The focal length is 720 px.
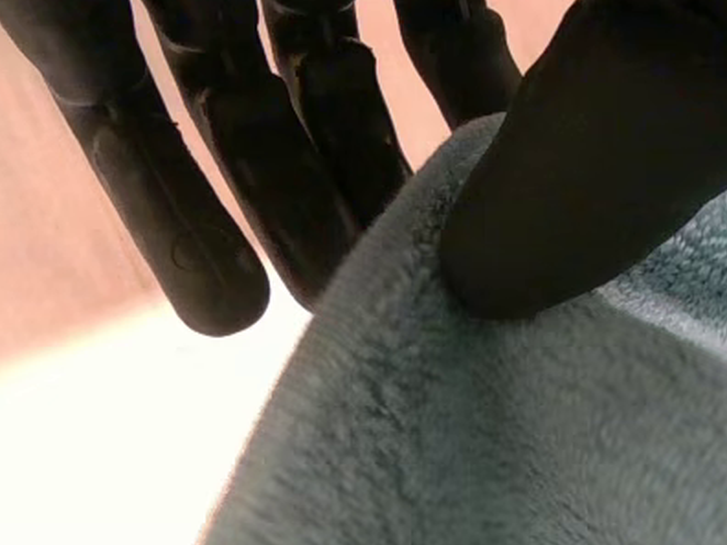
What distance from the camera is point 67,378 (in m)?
0.53

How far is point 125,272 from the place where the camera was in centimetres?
64.4

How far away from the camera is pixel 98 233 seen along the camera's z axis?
630 mm

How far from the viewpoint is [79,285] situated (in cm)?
62.8

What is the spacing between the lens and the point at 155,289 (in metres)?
0.66
